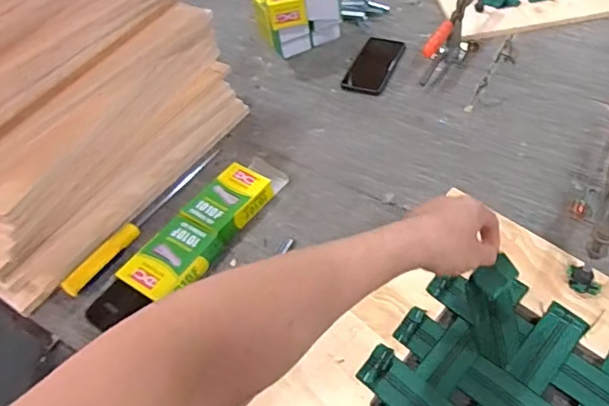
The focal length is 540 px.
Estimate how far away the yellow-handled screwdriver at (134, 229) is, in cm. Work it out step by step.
Edges: (64, 293), (214, 151)
Real size across the line of sight ≈ 29.8 cm
Size in pixels = √((214 - 64)² + (293 - 151)²) = 207 px
Depth = focal length · real size / size in pixels = 540 · 29.8 / 207 = 77.7 cm
